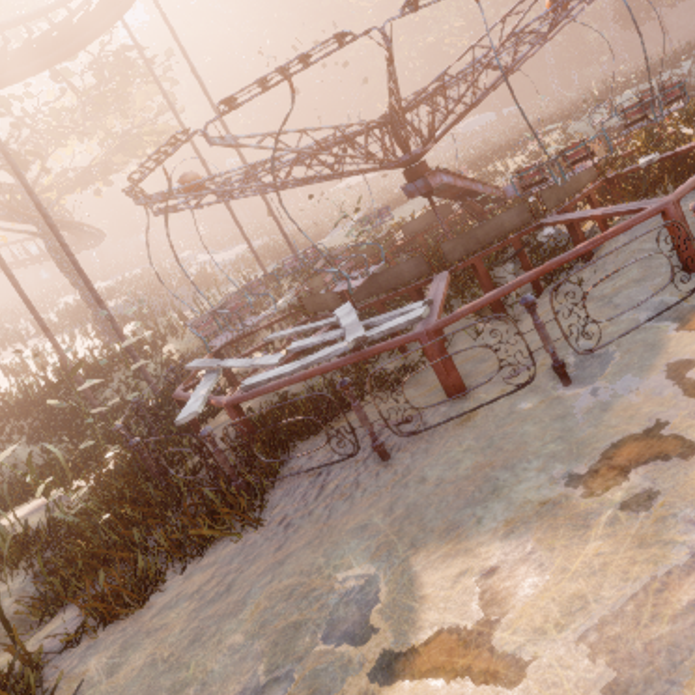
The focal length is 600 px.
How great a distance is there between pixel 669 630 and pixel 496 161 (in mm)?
27730

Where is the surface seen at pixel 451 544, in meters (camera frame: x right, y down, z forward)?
(0.79, 1.41, 4.45)

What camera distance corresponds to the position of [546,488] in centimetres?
441

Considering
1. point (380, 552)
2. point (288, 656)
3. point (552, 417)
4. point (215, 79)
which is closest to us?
point (288, 656)

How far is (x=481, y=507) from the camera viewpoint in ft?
15.3

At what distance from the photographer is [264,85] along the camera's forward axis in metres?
7.14

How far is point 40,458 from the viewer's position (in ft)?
56.2

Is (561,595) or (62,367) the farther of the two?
(62,367)

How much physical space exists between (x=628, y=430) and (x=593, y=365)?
1.40 meters

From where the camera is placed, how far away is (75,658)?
6045mm

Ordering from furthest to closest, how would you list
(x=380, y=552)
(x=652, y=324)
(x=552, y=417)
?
(x=652, y=324), (x=552, y=417), (x=380, y=552)

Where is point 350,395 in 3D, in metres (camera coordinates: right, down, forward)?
(0.07, 0.45, 6.11)

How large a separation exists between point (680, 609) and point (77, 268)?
15691mm

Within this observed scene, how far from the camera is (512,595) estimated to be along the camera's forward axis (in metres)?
3.68

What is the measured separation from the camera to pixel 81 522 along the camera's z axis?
8.84 metres

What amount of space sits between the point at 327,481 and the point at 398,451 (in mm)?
851

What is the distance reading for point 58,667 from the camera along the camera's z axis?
19.9ft

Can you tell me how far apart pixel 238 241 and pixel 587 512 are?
2055 inches

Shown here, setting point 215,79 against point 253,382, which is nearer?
point 253,382

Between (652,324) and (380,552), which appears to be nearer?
(380,552)

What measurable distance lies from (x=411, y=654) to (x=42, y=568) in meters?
6.50

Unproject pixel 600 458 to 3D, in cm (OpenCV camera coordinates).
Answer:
(191, 83, 435)

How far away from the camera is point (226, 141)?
7857mm
